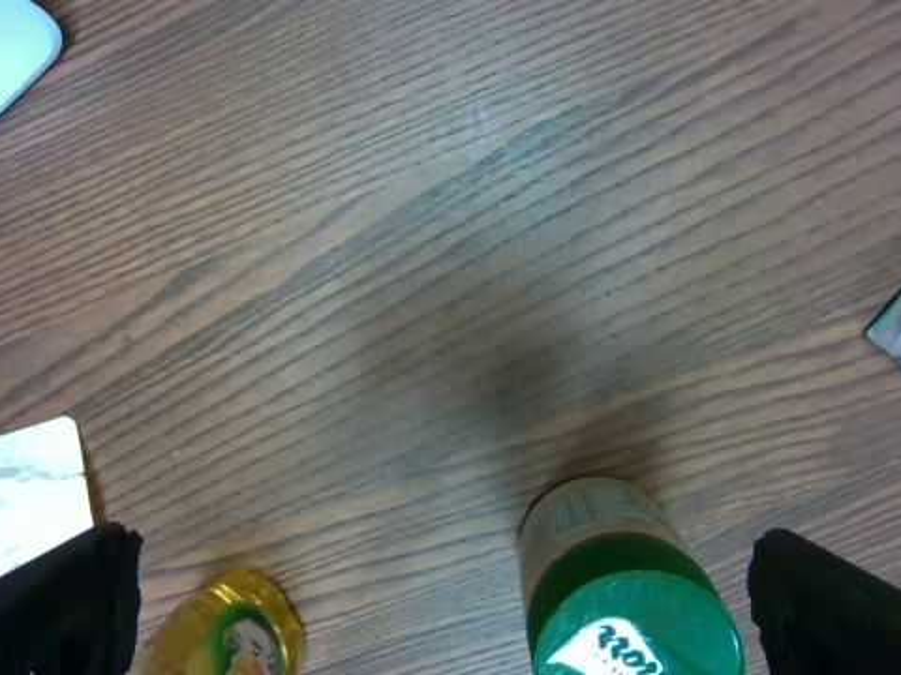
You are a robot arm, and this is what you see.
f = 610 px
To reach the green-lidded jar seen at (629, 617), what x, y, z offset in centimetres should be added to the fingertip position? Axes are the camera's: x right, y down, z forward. (5.1, 5.0, 8.6)
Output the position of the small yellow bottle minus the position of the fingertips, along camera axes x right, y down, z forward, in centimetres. (-8.9, 8.2, 14.1)
